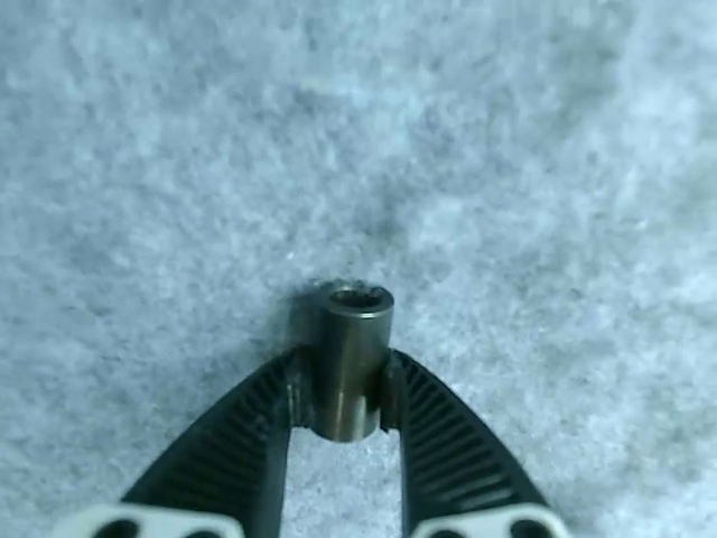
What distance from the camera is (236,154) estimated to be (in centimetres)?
10.6

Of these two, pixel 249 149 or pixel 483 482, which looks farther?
pixel 249 149

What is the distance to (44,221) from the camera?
0.362 feet

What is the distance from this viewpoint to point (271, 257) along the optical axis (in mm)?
114

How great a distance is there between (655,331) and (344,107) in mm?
90

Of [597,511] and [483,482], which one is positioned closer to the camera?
[483,482]

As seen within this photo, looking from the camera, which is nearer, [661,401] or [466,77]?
[466,77]

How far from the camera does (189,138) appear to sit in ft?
0.34

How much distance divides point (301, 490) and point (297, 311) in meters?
0.06

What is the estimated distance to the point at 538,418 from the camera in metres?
0.13

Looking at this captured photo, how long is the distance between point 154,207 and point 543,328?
0.306 feet

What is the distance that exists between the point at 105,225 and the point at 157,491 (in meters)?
0.06

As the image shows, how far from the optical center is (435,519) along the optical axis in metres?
0.08

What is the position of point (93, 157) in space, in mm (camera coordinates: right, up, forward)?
(-58, 23, 106)

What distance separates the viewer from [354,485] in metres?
0.14

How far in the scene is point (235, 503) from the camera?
3.17 inches

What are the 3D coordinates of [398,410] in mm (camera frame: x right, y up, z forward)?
(6, -30, 107)

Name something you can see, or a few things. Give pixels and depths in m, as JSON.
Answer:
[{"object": "dark metal sleeve", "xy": [348, 353], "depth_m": 0.109}]
